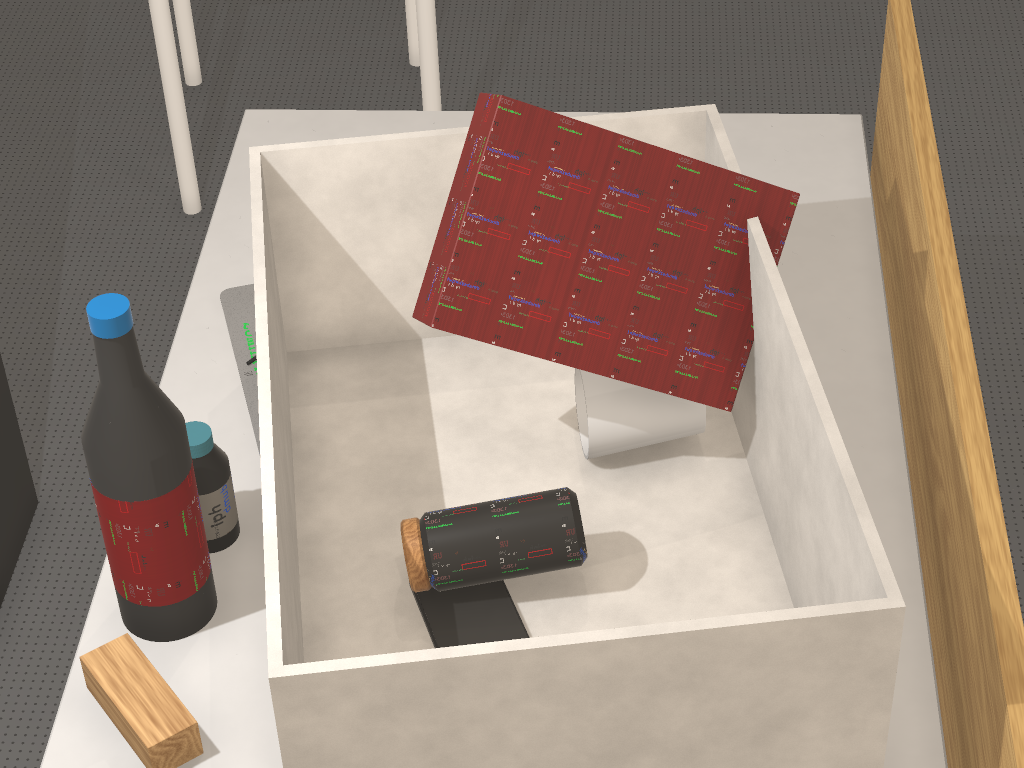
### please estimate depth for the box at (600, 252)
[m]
about 1.53 m

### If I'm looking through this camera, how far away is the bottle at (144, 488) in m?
about 1.44 m

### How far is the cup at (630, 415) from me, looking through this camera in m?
about 1.63 m

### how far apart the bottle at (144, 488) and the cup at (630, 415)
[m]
about 0.42 m

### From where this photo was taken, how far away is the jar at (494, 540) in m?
about 1.51 m

